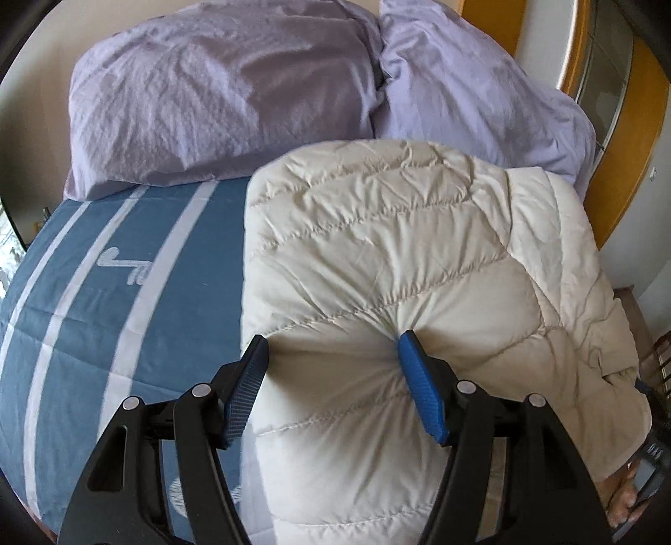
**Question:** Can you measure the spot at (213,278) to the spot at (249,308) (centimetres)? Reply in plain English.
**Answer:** I'd say 13.5 centimetres.

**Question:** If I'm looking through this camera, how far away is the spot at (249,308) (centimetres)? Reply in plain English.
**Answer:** Approximately 12.7 centimetres.

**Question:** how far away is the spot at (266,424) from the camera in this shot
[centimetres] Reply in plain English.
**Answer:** About 9.8 centimetres from the camera.

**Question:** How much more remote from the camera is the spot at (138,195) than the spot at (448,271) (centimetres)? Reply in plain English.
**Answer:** I'd say 18.9 centimetres.

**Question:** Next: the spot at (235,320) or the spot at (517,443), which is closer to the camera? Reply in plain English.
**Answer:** I'd say the spot at (517,443).

